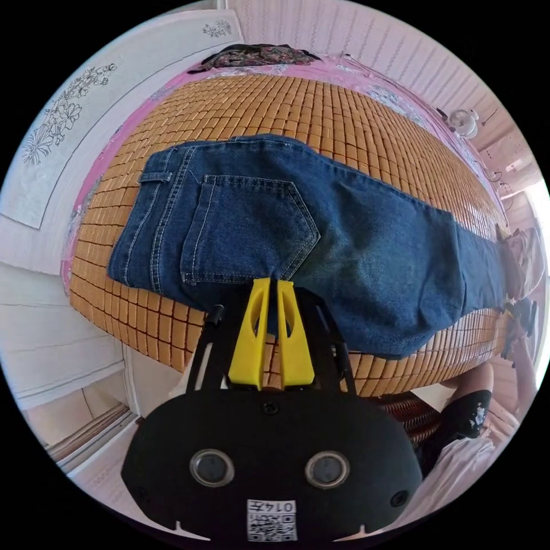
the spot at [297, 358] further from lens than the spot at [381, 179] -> No.
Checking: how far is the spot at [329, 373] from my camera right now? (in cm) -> 6.0 centimetres.
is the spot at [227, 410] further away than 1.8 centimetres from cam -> Yes.
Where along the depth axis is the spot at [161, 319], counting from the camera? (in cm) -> 22.1 centimetres.
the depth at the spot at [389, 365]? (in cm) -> 22.0 centimetres.
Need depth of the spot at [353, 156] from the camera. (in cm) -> 26.4 centimetres.
